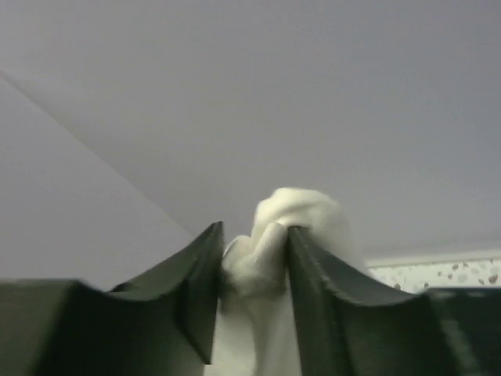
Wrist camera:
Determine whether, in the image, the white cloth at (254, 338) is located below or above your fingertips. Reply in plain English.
The white cloth at (254, 338) appears below the fingertips in the image.
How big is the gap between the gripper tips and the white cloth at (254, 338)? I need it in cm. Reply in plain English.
The distance separating the white cloth at (254, 338) from the fingertips is 4.8 cm.
